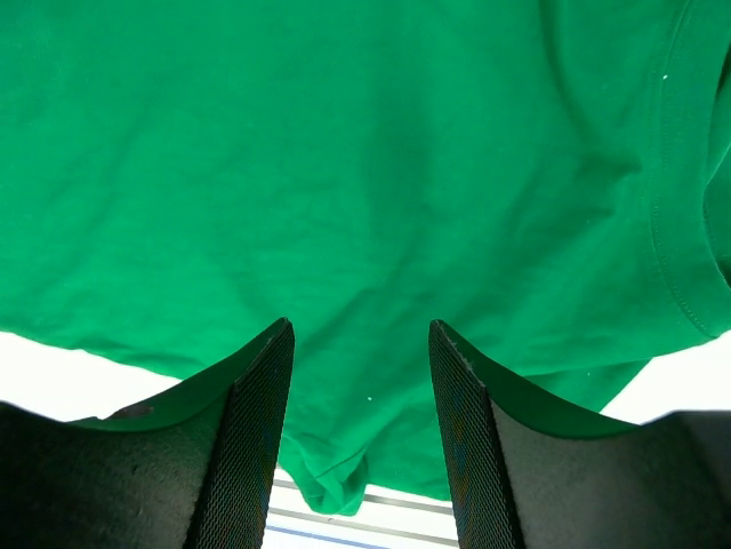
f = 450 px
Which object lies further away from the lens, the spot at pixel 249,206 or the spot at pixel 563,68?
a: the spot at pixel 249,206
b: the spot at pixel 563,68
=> a
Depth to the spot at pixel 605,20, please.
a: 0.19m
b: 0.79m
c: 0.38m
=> a
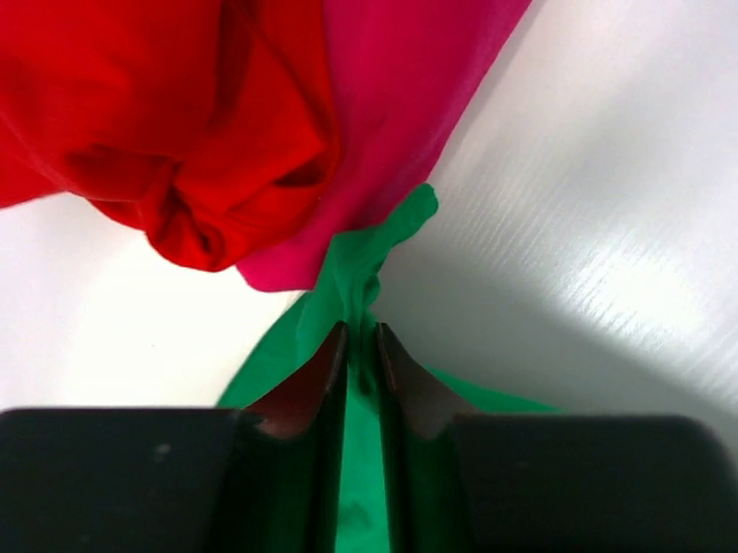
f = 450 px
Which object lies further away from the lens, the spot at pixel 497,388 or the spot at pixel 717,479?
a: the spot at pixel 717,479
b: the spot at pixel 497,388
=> b
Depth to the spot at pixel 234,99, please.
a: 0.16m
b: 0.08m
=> a
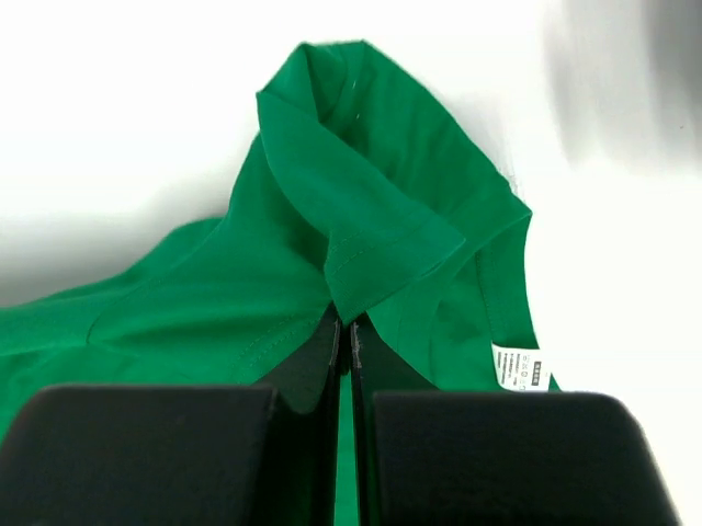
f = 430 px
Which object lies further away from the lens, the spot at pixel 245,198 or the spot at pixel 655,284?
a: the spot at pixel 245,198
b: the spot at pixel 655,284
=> b
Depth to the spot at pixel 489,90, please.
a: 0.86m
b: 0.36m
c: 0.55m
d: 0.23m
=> d
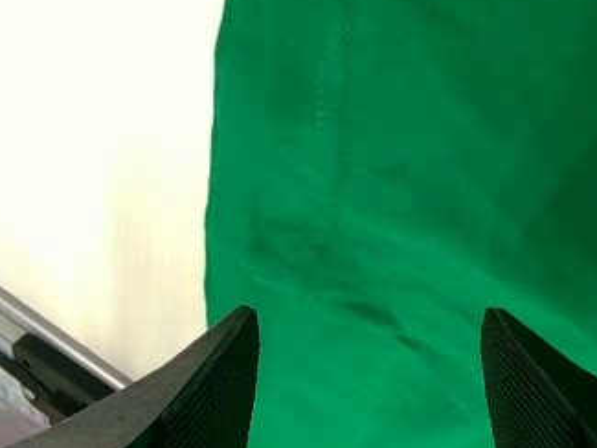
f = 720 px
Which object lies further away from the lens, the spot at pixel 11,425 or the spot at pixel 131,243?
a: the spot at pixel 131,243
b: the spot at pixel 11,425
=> b
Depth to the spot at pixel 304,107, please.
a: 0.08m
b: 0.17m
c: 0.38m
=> b
